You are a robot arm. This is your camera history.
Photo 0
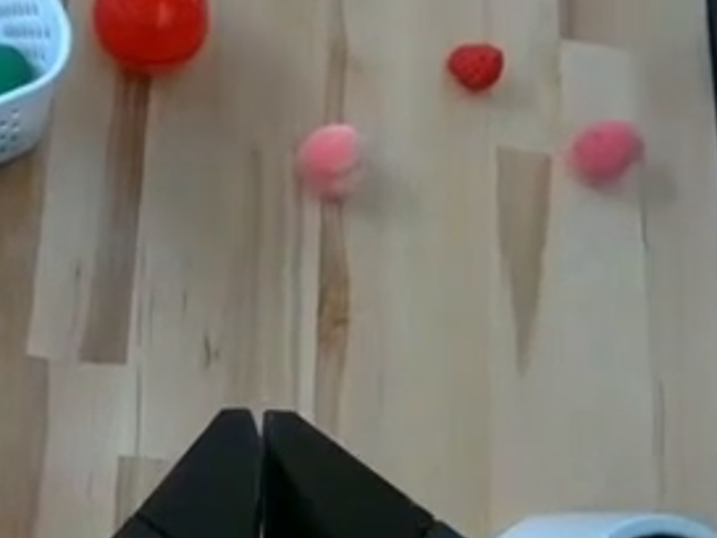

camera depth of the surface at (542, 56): 493 mm
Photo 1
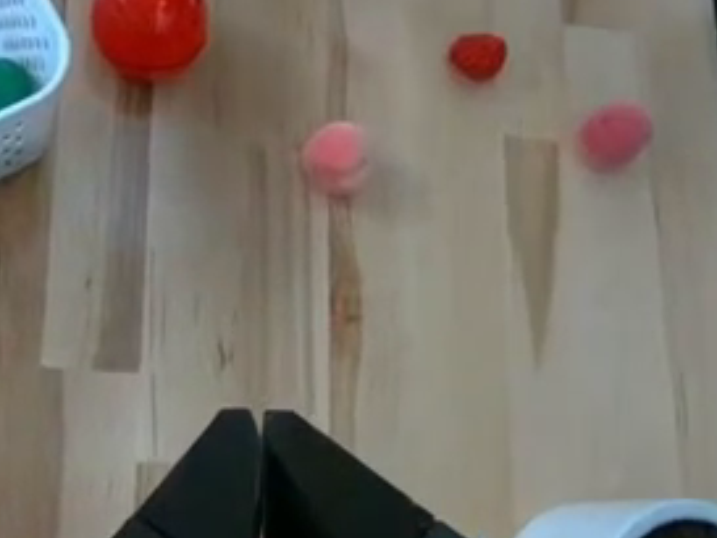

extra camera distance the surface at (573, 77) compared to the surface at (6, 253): 126 mm
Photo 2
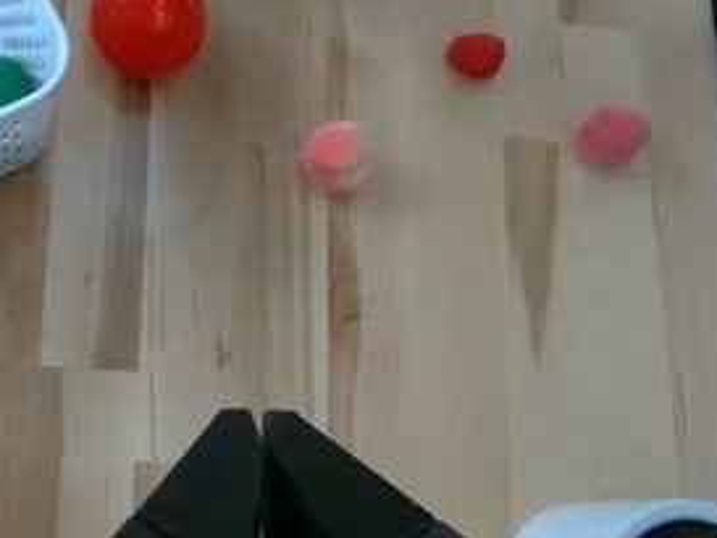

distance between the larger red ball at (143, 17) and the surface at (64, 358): 158 mm
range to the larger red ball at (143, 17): 377 mm
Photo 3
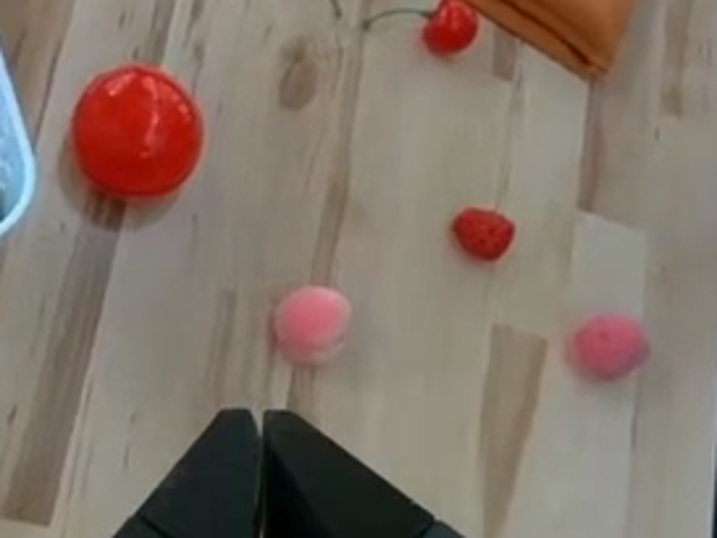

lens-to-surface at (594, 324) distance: 433 mm
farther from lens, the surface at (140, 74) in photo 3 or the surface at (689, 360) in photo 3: the surface at (689, 360) in photo 3
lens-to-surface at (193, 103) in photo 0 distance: 413 mm
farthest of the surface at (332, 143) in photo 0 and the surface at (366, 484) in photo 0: the surface at (332, 143) in photo 0
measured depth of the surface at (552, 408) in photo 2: 435 mm
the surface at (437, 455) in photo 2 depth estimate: 409 mm
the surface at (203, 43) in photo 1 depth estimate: 397 mm
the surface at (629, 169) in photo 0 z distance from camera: 492 mm
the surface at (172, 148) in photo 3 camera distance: 338 mm
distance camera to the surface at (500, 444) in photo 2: 421 mm
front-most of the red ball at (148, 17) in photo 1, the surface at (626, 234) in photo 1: the red ball at (148, 17) in photo 1
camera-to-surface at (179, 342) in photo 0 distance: 381 mm
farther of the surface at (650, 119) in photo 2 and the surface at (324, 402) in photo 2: the surface at (650, 119) in photo 2
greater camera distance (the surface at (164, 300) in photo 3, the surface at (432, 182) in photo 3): the surface at (432, 182) in photo 3
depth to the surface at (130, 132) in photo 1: 399 mm
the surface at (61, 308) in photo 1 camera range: 366 mm
